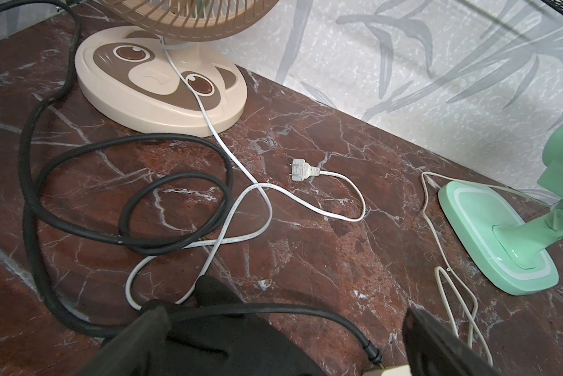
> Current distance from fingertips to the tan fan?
~26.7 cm
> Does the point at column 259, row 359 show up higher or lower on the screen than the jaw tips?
lower
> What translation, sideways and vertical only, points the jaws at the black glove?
3.9 cm to the left, 11.0 cm down
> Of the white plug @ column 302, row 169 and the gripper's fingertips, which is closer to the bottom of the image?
the gripper's fingertips
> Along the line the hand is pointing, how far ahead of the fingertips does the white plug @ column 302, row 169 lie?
~24.4 cm
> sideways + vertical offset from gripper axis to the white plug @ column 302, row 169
2.4 cm to the right, 5.0 cm down
